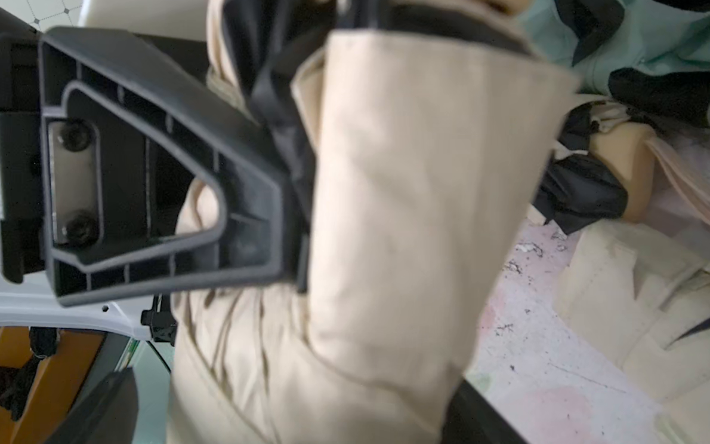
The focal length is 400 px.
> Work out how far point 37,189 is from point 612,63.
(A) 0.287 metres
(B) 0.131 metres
(A) 0.287 metres
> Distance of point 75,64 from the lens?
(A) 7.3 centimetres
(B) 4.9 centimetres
(A) 7.3 centimetres
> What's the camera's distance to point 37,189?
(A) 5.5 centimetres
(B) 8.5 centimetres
(B) 8.5 centimetres
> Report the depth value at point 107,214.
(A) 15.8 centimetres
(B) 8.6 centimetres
(B) 8.6 centimetres
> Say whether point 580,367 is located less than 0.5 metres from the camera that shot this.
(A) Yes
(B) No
(A) Yes
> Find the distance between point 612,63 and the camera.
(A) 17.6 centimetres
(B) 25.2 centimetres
(B) 25.2 centimetres
